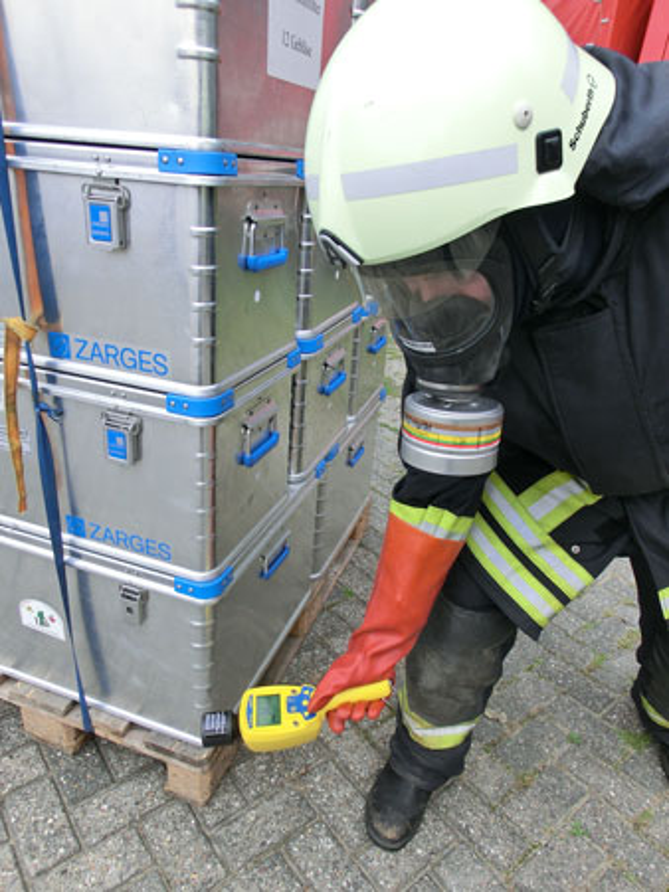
How wide is the respirator filter canister, for grasping purposes?

11.7 cm

As seen in the photo, which lies farther from the camera: the orange rubber glove or the black boot at x=394, y=809?

the black boot

Given the full-face gas mask at x=450, y=347 and the trousers leg at x=450, y=681, return the one closer to the camera.

the full-face gas mask

